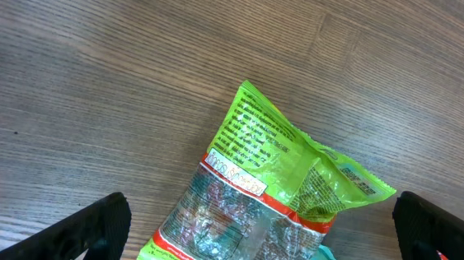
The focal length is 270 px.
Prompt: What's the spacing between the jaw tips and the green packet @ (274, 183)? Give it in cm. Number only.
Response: 9.7

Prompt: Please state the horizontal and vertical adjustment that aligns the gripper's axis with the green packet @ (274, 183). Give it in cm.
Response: right: 0.9 and down: 5.7

